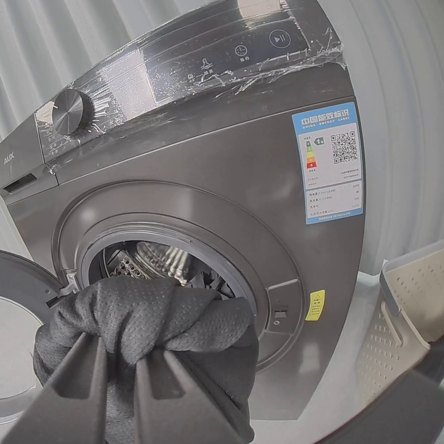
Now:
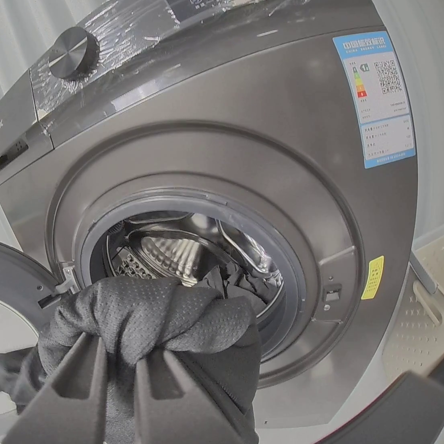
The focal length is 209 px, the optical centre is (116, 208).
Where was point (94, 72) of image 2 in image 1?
[89, 130]
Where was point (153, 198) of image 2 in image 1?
[136, 230]
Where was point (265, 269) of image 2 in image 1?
hidden
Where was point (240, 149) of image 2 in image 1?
[202, 203]
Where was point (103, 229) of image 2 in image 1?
[98, 249]
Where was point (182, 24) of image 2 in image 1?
[159, 103]
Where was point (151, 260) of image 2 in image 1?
[146, 262]
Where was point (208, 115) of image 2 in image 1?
[177, 177]
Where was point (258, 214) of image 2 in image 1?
[216, 250]
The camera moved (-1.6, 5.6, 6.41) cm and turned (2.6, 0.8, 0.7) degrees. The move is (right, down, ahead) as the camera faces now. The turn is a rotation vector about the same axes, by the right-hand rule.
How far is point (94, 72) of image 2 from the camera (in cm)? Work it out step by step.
Same point in image 1: (89, 130)
Lens distortion: too large to triangulate
Depth: about 19.0 cm
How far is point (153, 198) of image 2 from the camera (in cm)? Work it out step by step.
Same point in image 1: (136, 230)
Lens distortion: small
Without the rotation = (136, 230) rotated by (-2.6, -0.8, -0.7) degrees = (133, 239)
Parallax in y = 239 - 198 = 41 px
Pixels from centre = 239 - 208 = 31 px
Depth = (focal length * move down - pixels from centre * move ahead) / parallax = (209 * 5.6 - 31 * 6.41) / 41 = (1170.4 - 198.71) / 41 = 971.69 / 41 = 23.7 cm
